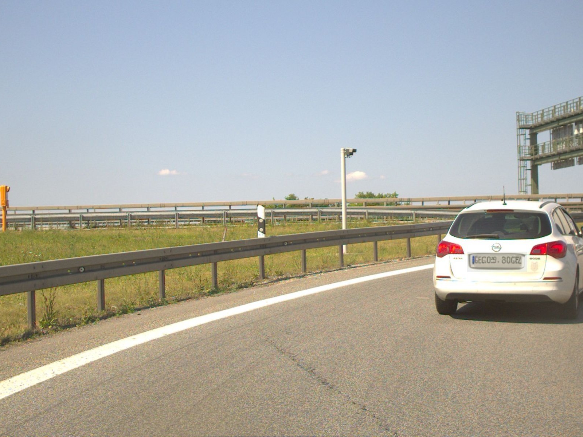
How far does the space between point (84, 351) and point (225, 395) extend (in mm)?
2877

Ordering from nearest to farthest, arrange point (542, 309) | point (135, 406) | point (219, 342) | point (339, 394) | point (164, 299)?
point (135, 406)
point (339, 394)
point (219, 342)
point (542, 309)
point (164, 299)

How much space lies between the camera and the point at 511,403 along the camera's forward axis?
947cm

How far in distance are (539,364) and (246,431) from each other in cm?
433

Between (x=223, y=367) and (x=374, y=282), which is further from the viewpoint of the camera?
(x=374, y=282)

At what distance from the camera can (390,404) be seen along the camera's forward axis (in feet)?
30.9

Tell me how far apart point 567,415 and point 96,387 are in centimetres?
361

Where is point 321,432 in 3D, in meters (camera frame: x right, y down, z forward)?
(0.20, 1.37, 8.03)

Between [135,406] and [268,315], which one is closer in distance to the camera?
[135,406]

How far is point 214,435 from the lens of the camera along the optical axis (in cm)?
795

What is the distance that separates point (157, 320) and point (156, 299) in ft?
8.00

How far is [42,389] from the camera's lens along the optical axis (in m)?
9.53

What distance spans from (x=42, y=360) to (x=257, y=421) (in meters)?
3.25

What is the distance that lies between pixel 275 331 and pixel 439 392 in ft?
14.2

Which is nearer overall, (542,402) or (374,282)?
(542,402)

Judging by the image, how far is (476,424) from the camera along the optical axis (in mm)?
8532

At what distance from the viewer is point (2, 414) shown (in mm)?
8502

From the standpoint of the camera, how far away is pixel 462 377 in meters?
10.8

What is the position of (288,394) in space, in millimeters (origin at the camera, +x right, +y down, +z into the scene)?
(-26, 1355, 9657)

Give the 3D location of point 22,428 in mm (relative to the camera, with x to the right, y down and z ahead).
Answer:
(-1739, 1353, 8047)

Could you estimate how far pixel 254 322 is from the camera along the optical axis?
14969 millimetres

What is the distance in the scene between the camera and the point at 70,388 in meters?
9.64

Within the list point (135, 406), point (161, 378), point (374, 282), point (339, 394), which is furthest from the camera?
point (374, 282)
